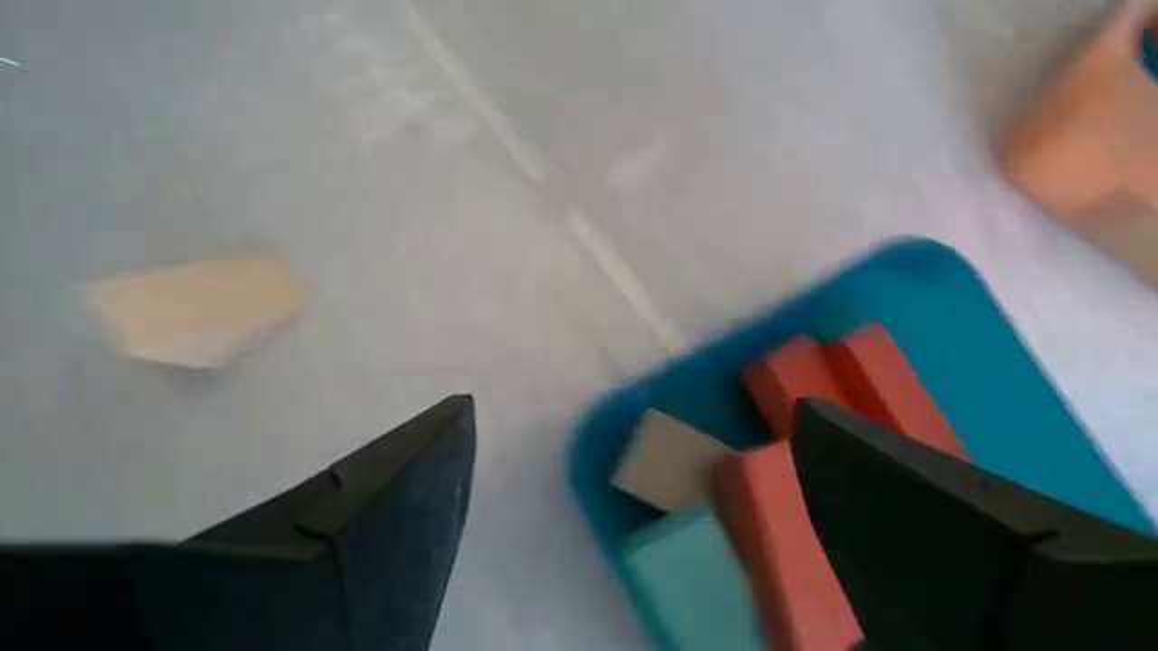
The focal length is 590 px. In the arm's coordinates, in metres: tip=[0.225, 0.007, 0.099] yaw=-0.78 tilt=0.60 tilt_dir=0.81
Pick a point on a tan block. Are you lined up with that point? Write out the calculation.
Tan block: pixel (187, 313)
Spot straight below the gripper: (609, 445)
Offset right in the image ≈ -0.142 m
Offset up in the image ≈ 0.041 m
Image right, in the arm's axes = (cos(yaw), sin(yaw)) = (cos(-0.78), sin(-0.78)) = (0.711, -0.703)
Image up, in the arm's axes = (-sin(yaw), cos(yaw)) = (0.703, 0.711)
Move = offset right × image right + offset up × image up = -0.142 × (0.711, -0.703) + 0.041 × (0.703, 0.711) = (-0.072, 0.129) m
Goal = tip + move = (0.225, 0.007) + (-0.072, 0.129) = (0.153, 0.136) m
Distance to move = √((-0.072)² + 0.129²) = 0.148 m
Lined up (within 0.02 m)? 0.148 ≥ 0.02, so no
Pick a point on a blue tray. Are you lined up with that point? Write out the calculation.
Blue tray: pixel (911, 288)
Spot straight below the gripper: (609, 445)
Offset right in the image ≈ 0.090 m
Offset up in the image ≈ 0.045 m
Image right, in the arm's axes = (cos(yaw), sin(yaw)) = (cos(-0.78), sin(-0.78)) = (0.711, -0.703)
Image up, in the arm's axes = (-sin(yaw), cos(yaw)) = (0.703, 0.711)
Move = offset right × image right + offset up × image up = 0.090 × (0.711, -0.703) + 0.045 × (0.703, 0.711) = (0.096, -0.031) m
Goal = tip + move = (0.225, 0.007) + (0.096, -0.031) = (0.321, -0.024) m
Distance to move = √(0.096² + (-0.031)²) = 0.101 m
Lined up (within 0.02 m)? 0.101 ≥ 0.02, so no
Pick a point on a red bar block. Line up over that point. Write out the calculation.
Red bar block: pixel (806, 612)
Spot straight below the gripper: (609, 445)
Offset right in the image ≈ 0.054 m
Offset up in the image ≈ -0.048 m
Image right, in the arm's axes = (cos(yaw), sin(yaw)) = (cos(-0.78), sin(-0.78)) = (0.711, -0.703)
Image up, in the arm's axes = (-sin(yaw), cos(yaw)) = (0.703, 0.711)
Move = offset right × image right + offset up × image up = 0.054 × (0.711, -0.703) + (-0.048) × (0.703, 0.711) = (0.005, -0.072) m
Goal = tip + move = (0.225, 0.007) + (0.005, -0.072) = (0.230, -0.065) m
Distance to move = √(0.005² + (-0.072)²) = 0.072 m
Lined up before the move (within 0.02 m)? 0.072 ≥ 0.02, so no
